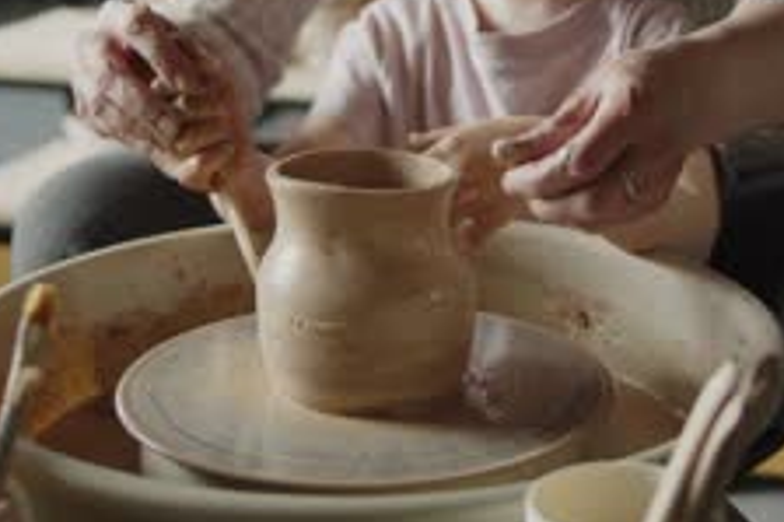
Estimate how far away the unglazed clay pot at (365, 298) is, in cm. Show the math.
Edges: (364, 150), (364, 414)
True size parallel to the image plane ≈ 12.7 cm
Size in the image = 414 − 150 = 264 px
Focal length ≈ 1690 px
Depth = focal length × true size ÷ size in the image = 1690 × 12.7 ÷ 264 = 81.3 cm
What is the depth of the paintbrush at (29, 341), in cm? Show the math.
Edges: (45, 283), (17, 396)
True size parallel to the image plane ≈ 4.2 cm
Size in the image = √((45 − 17)² + (396 − 283)²) = 116 px
Depth = focal length × true size ÷ size in the image = 1690 × 4.2 ÷ 116 = 61.2 cm
